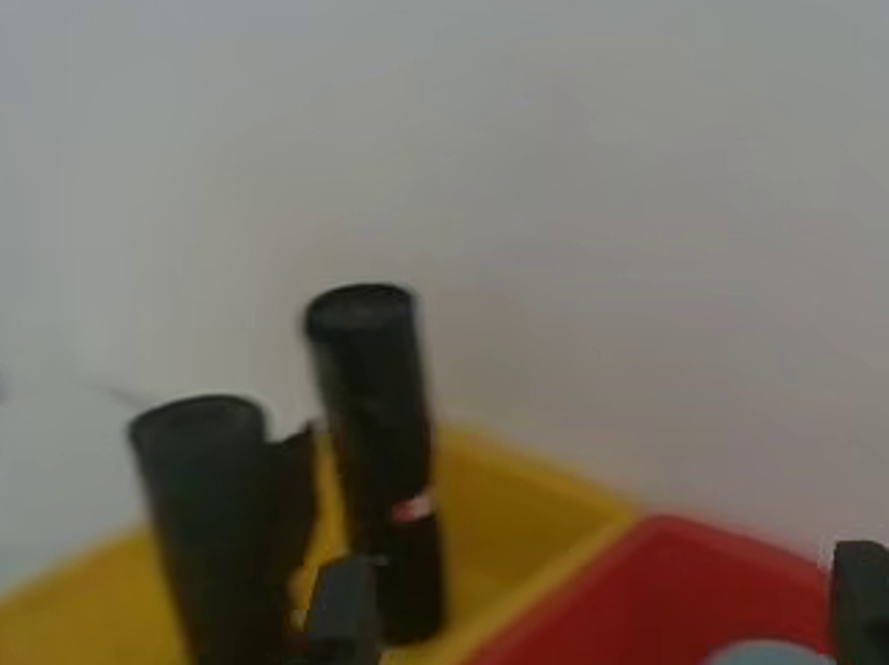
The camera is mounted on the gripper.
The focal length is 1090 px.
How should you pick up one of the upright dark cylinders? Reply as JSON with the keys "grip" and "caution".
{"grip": "close your fingers around opposite sides of the cylinder", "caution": "avoid knocking the other cylinder beside it"}
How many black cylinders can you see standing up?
Two black cylinders.
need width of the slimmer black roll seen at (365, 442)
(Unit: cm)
4.0 cm
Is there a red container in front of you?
Yes, there is a red container next to another one.
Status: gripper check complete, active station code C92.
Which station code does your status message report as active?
The active station code is C92.
